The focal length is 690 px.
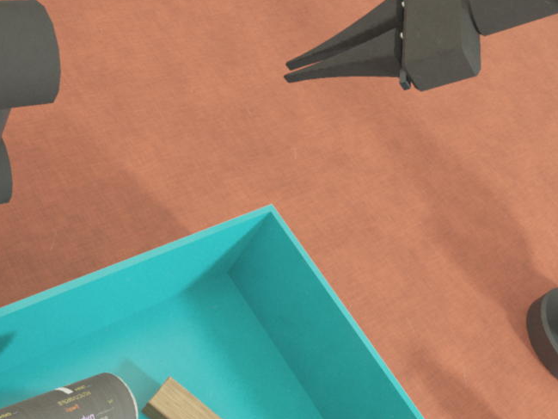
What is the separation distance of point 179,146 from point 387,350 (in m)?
0.331

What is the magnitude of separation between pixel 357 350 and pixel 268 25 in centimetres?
56.9

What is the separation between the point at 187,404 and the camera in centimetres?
59.6

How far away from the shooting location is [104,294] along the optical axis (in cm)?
56.3

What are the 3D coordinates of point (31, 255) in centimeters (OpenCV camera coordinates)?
(-23.5, 4.4, 64.5)

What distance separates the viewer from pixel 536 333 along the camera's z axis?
33.25 inches

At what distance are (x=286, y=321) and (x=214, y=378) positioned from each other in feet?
0.290

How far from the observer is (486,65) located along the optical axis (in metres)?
1.197

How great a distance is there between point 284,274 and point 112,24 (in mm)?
430

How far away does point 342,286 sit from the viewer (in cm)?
78.2

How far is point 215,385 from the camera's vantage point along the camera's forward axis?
2.117 ft

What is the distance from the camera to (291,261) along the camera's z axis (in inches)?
25.08

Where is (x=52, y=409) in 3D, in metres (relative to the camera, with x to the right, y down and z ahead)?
(-0.143, 0.127, 0.431)

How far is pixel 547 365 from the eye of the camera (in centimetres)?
83.4

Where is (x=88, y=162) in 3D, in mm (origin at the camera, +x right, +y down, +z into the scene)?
(-206, -51, 734)

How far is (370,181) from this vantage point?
905 millimetres
